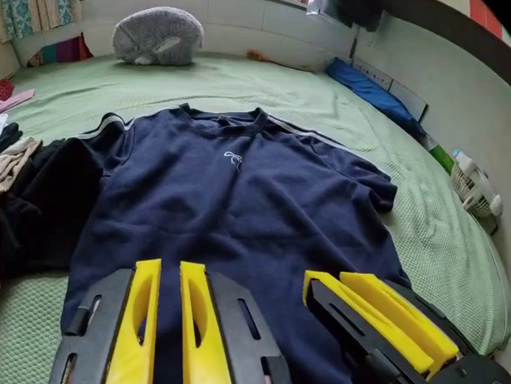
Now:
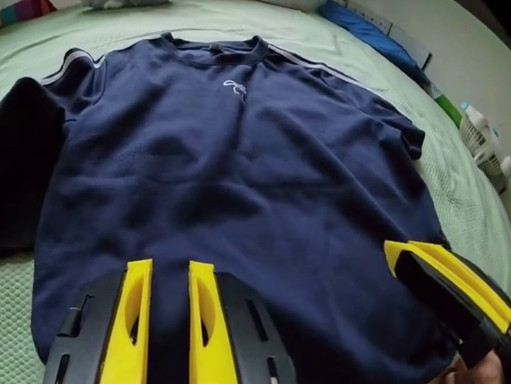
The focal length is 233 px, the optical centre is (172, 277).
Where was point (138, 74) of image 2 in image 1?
[159, 142]
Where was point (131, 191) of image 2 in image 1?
[145, 236]
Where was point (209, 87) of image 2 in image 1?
[213, 156]
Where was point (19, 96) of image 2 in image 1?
[68, 152]
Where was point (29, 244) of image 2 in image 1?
[65, 265]
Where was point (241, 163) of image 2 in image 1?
[229, 220]
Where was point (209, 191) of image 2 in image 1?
[202, 240]
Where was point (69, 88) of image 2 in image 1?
[104, 146]
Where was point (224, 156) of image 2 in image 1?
[216, 215]
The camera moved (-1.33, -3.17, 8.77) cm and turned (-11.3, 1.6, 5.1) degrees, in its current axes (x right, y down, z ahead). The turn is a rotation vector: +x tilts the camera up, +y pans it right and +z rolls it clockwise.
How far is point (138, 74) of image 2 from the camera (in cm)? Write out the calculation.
Same point in image 1: (159, 142)
Lens distortion: too large to triangulate
Depth by eye ≈ 30.9 cm
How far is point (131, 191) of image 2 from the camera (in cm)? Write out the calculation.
Same point in image 1: (145, 236)
Lens distortion: small
With the camera's turn undone = (145, 236) rotated by (11.3, -1.6, -5.1) degrees = (131, 189)
Shift in y = 189 - 191 = -2 px, too small to triangulate
Depth by eye ≈ 24.6 cm
